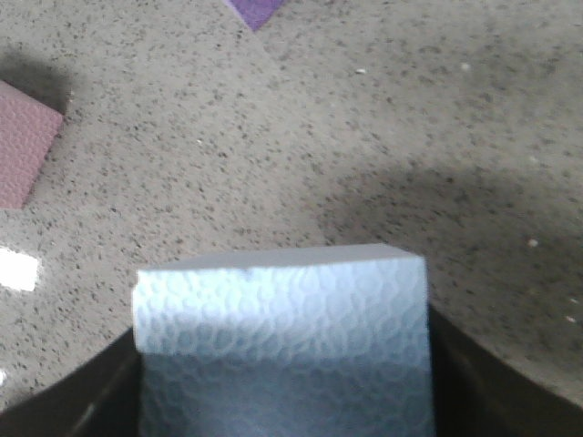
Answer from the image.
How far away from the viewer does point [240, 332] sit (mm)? 87 millimeters
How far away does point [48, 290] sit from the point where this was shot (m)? 0.250 meters
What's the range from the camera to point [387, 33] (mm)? 214 millimeters
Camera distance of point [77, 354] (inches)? 9.6 inches
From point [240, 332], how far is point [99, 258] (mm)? 182 millimeters
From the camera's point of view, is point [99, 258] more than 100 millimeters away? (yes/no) yes
